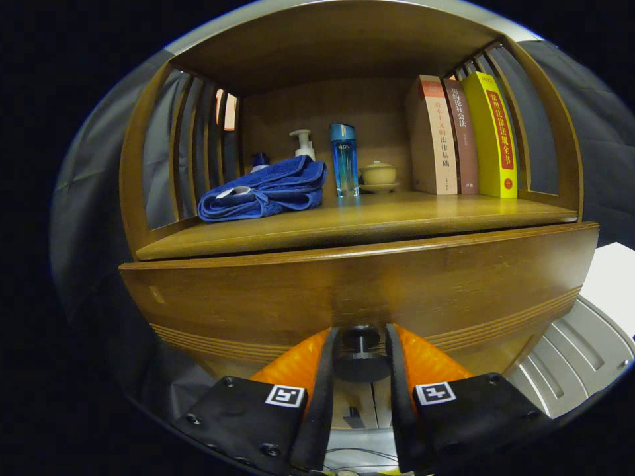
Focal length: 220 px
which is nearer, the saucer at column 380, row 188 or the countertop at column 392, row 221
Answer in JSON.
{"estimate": "countertop"}
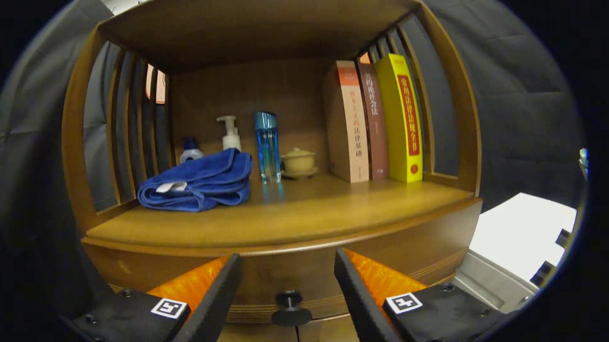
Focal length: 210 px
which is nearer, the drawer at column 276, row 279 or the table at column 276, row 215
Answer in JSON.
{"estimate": "drawer"}
